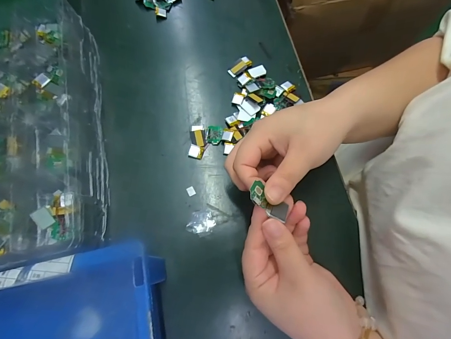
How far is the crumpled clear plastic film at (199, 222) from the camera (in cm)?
29.4
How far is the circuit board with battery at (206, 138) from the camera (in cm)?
32.6
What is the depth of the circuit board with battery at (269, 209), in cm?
21.6
